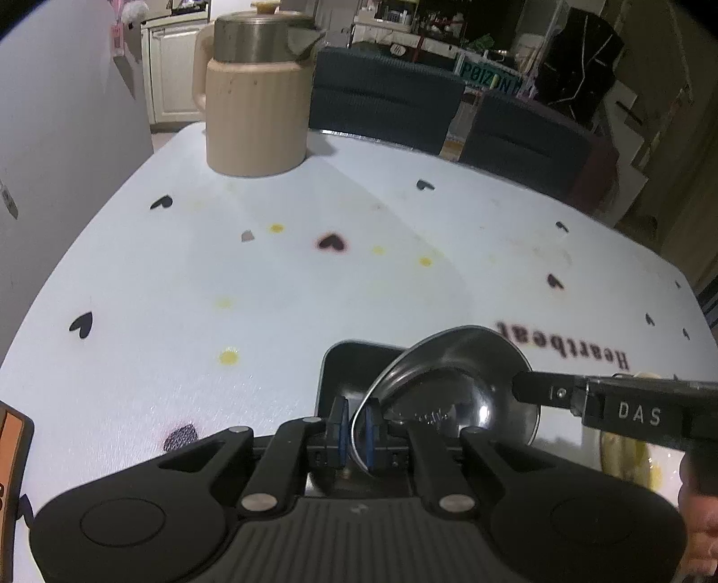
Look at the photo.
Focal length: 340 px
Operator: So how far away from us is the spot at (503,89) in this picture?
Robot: Looks like 141.6 cm.
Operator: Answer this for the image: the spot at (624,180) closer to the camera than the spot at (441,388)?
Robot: no
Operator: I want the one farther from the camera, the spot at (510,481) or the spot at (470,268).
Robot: It would be the spot at (470,268).
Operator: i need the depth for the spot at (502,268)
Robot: 37.6 cm, roughly.
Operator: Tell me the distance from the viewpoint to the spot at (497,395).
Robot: Maybe 20.7 cm.
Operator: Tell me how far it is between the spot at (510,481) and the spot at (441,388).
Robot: About 14.0 cm, straight-line.
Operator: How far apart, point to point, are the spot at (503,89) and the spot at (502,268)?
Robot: It comes to 177.4 cm.
